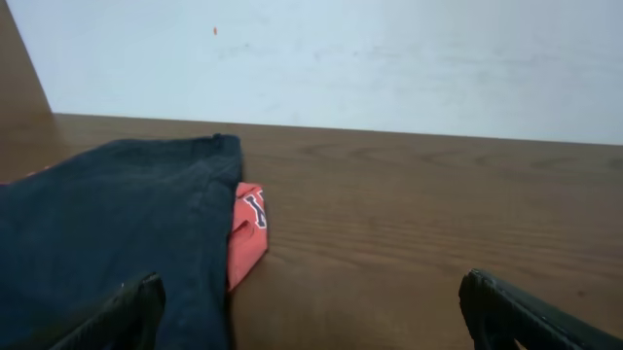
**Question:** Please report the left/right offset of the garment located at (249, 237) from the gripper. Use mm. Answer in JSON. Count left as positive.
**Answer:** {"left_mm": 63}

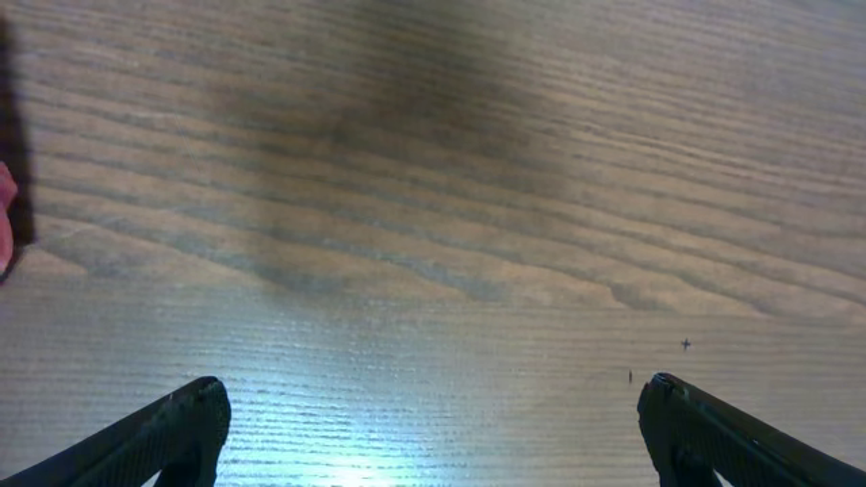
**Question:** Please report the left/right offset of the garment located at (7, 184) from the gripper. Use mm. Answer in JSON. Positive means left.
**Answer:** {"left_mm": 161}

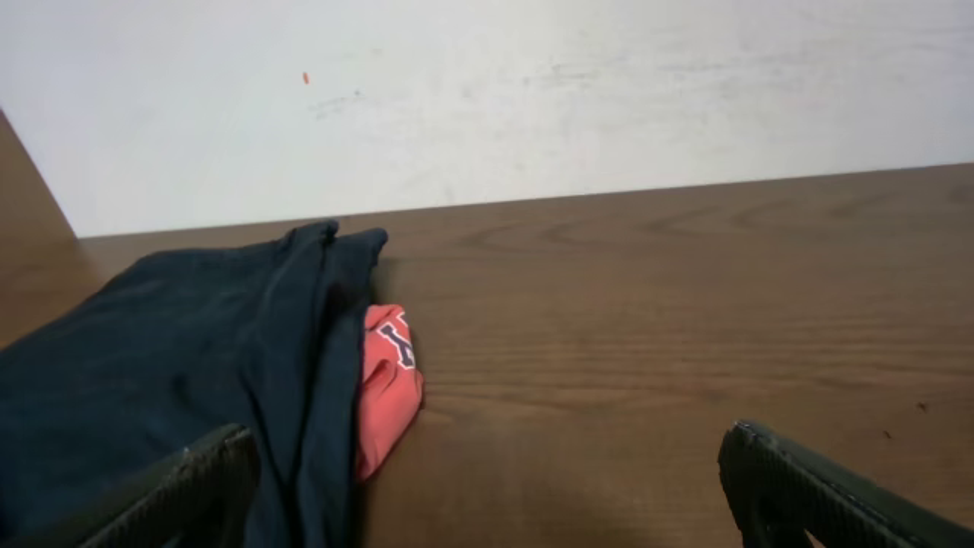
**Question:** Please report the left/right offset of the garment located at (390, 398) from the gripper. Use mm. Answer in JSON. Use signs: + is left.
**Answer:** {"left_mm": 62}

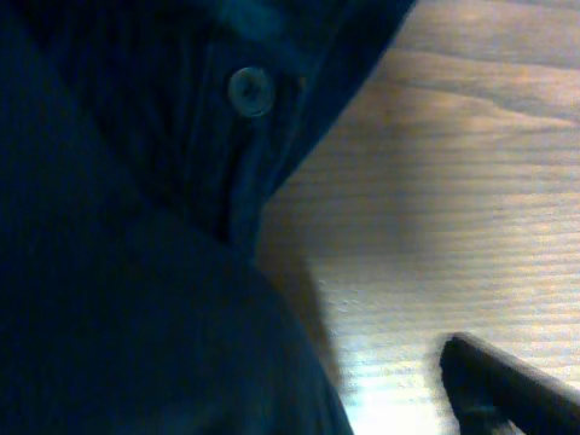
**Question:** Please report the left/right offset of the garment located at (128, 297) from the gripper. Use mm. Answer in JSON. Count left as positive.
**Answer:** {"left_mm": 44}

